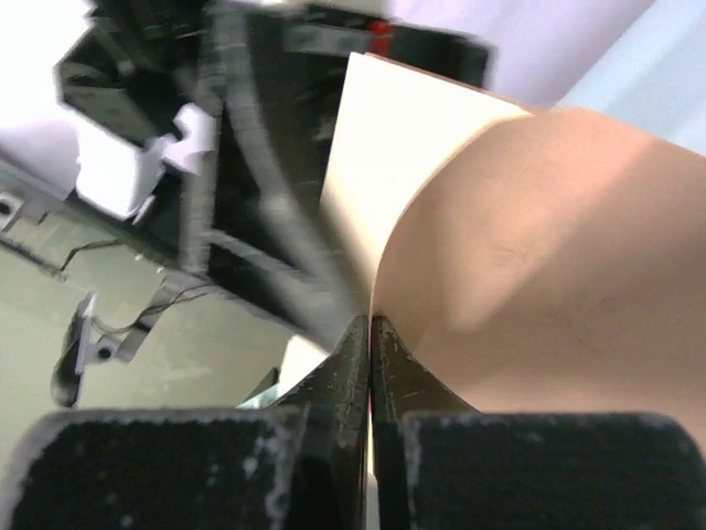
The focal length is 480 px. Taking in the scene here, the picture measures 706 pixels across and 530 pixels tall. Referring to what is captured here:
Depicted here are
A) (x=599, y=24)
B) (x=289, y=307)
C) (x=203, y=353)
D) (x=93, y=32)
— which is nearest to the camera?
(x=289, y=307)

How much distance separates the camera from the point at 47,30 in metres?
0.650

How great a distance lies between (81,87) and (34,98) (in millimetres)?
559

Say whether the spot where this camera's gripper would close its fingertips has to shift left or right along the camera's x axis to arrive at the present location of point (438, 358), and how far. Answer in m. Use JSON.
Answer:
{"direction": "right", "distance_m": 0.023}

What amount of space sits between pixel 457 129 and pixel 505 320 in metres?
0.069

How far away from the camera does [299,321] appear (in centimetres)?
16.3

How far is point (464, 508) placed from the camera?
1.18 inches

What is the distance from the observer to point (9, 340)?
1.322 m

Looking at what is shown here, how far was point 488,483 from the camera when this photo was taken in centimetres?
3.1

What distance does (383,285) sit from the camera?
0.459 feet

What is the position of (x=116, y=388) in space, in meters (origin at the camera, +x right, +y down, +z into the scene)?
(-0.725, 0.377, 1.475)

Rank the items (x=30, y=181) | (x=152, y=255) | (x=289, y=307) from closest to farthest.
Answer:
(x=289, y=307) < (x=152, y=255) < (x=30, y=181)

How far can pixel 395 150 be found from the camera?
12.7 cm

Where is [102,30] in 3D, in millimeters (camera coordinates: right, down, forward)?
(-124, -116, 239)

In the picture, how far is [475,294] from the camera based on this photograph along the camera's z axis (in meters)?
0.154

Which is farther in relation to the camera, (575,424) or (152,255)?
(152,255)

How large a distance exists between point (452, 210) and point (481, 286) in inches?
1.24

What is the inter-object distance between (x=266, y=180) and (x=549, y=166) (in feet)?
0.281

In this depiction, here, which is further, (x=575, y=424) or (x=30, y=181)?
(x=30, y=181)

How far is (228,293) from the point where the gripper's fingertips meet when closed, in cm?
6.3

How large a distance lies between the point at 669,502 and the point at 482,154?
0.346ft

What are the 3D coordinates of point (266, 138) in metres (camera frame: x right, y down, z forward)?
(-0.027, -0.039, 0.149)

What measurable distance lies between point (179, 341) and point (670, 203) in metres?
1.491

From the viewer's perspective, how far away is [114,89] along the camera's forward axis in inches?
9.78

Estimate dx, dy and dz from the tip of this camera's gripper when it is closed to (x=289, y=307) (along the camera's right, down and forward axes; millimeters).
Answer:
(-27, -3, 16)

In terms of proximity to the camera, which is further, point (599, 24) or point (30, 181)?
point (30, 181)

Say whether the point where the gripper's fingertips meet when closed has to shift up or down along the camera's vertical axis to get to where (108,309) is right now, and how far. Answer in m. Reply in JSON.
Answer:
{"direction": "down", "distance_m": 0.065}
